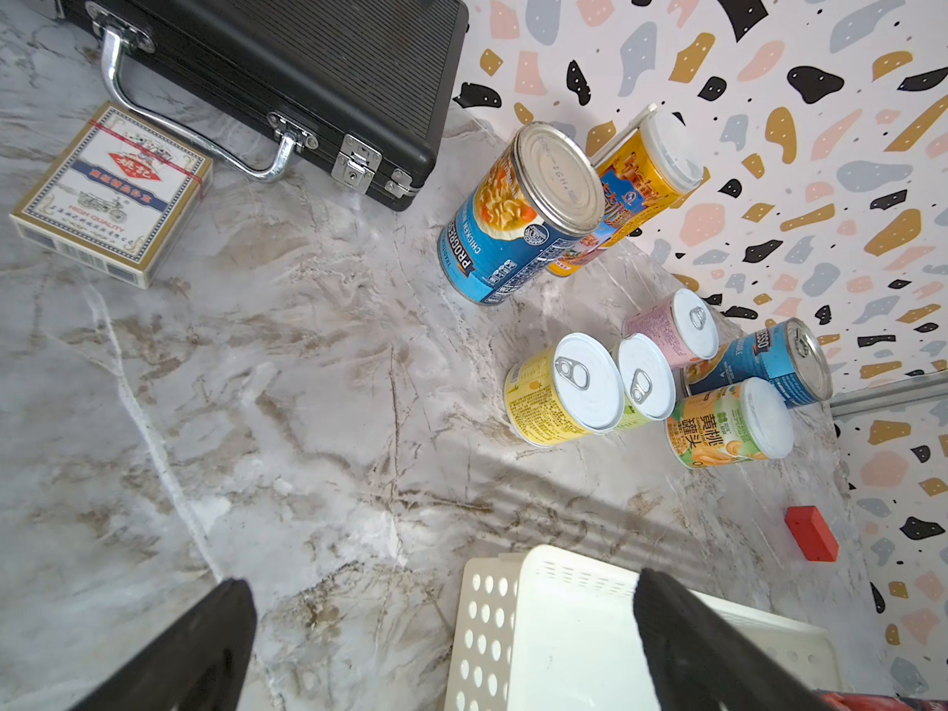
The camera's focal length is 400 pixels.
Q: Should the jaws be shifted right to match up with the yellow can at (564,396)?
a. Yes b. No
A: a.
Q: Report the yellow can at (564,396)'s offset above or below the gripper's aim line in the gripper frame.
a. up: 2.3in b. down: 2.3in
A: b.
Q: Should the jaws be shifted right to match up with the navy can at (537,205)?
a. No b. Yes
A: b.
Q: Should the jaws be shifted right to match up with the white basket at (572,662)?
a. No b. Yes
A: b.
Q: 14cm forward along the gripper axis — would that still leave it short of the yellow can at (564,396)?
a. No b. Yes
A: b.
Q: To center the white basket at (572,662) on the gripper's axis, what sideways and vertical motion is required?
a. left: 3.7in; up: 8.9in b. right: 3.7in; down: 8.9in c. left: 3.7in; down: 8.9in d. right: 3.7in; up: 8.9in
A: b.
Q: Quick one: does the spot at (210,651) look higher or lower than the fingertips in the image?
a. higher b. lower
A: b.
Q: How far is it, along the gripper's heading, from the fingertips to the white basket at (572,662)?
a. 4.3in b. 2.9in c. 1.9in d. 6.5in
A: a.
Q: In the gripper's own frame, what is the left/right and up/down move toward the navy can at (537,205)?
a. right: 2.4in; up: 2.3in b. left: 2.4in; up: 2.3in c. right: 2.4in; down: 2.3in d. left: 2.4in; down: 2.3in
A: a.
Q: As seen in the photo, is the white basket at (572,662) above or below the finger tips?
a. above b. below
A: b.
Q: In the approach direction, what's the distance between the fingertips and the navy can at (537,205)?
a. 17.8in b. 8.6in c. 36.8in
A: b.
